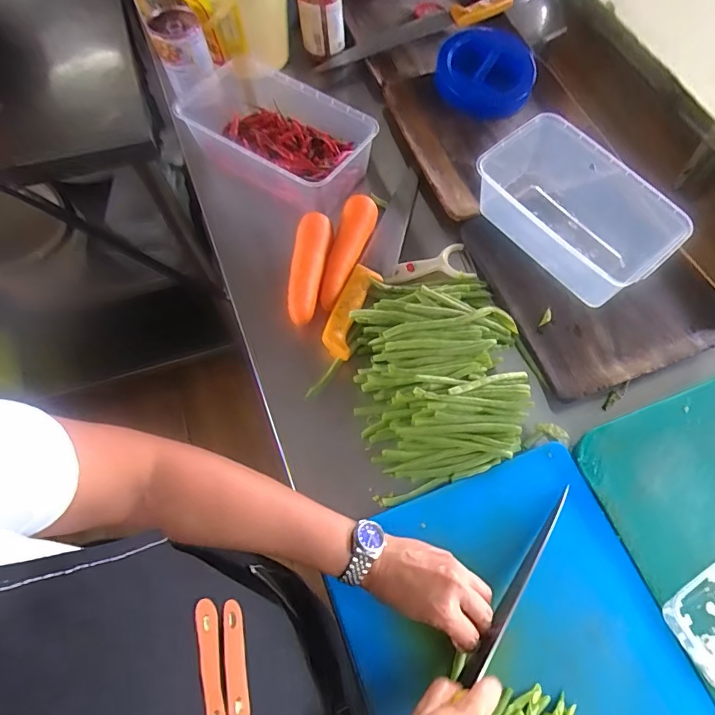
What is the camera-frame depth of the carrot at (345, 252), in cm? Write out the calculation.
Edges: (367, 195), (325, 310)
Physical span parallel to the image plane: about 16.6 cm
Apparent span = sqrt((367 - 325)^2 + (310 - 195)^2) = 122 px
Focal length: about 470 px
Distance from the camera = focal length * physical span / apparent span = 470 * 16.6 / 122 = 64.0 cm
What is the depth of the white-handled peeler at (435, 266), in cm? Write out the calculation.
Edges: (386, 282), (475, 273)
Physical span parallel to the image plane: about 12.4 cm
Apparent span = sqrt((475 - 386)^2 + (282 - 273)^2) = 89 px
Distance from the camera = focal length * physical span / apparent span = 470 * 12.4 / 89 = 65.5 cm
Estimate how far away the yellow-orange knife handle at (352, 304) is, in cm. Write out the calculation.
Edges: (369, 268), (331, 357)
Physical span parallel to the image plane: about 12.3 cm
Apparent span = sqrt((369 - 331)^2 + (357 - 268)^2) = 97 px
Distance from the camera = focal length * physical span / apparent span = 470 * 12.3 / 97 = 59.6 cm
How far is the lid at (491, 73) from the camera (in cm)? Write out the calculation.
Edges: (434, 73), (536, 73)
Physical span parallel to the image plane: about 17.6 cm
Apparent span = 536 - 434 = 102 px
Distance from the camera = focal length * physical span / apparent span = 470 * 17.6 / 102 = 81.1 cm
